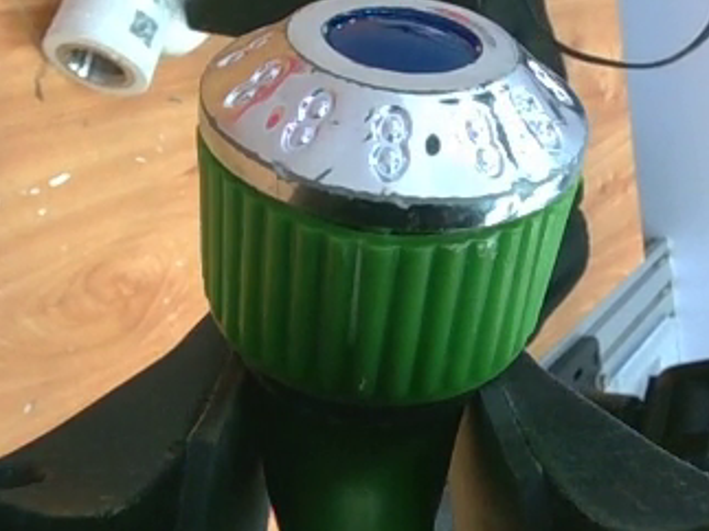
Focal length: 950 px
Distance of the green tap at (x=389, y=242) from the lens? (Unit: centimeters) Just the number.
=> 8.4
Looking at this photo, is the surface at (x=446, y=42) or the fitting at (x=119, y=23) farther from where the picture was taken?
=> fitting at (x=119, y=23)
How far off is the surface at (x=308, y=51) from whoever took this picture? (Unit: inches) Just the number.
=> 3.6
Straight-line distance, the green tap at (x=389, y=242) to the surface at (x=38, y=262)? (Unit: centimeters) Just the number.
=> 26.7
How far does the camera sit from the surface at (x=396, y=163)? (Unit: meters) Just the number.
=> 0.083
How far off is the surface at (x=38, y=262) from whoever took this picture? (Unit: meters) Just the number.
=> 0.327
